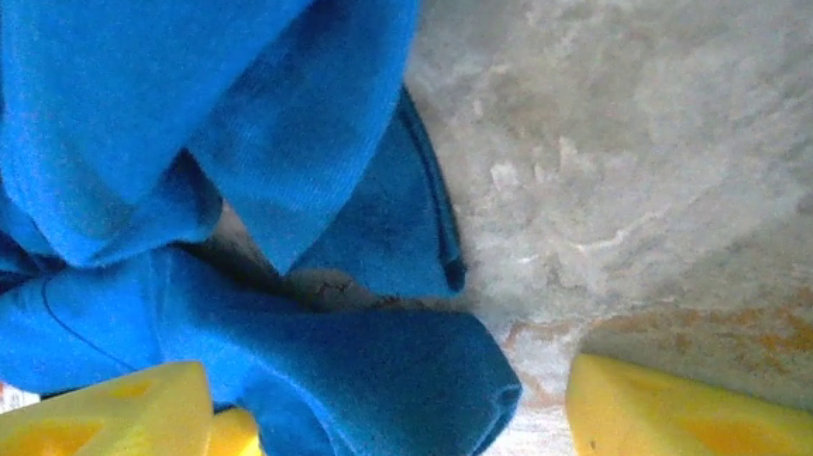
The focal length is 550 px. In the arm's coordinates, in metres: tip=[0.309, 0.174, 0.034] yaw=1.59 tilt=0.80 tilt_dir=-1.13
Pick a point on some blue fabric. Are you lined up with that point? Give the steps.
Blue fabric: at (372, 404)
Going straight down, the gripper lands at: (394, 378)
Gap right in the image ≈ 0.000 m
Gap up in the image ≈ -0.004 m
Image right, in the arm's axes = (cos(yaw), sin(yaw)) = (cos(1.59), sin(1.59)) = (-0.019, 1.000)
Image up, in the arm's axes = (-sin(yaw), cos(yaw)) = (-1.000, -0.019)
Move = gap right · image right + gap up · image up = 0.000 · (-0.019, 1.000) + (-0.004) · (-1.000, -0.019) = (0.004, 0.000) m
New position = tip + move = (0.309, 0.174) + (0.004, 0.000) = (0.313, 0.174) m
Length of the move = √(0.004² + 0.000²) = 0.004 m
Lined up (within 0.02 m)? 0.004 < 0.02, so yes
